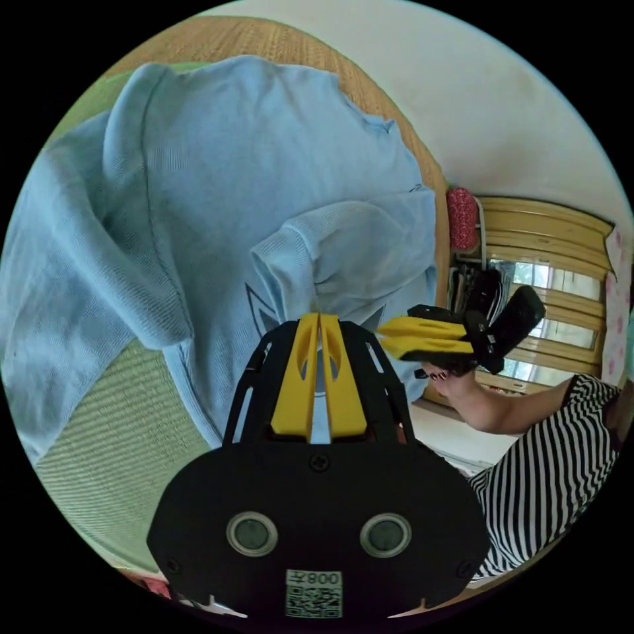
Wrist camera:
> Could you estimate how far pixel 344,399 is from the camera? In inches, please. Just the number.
2.8
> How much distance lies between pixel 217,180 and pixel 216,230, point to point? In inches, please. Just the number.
1.9
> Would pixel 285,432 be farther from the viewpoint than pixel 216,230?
Nope
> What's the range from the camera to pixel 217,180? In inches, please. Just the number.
4.7
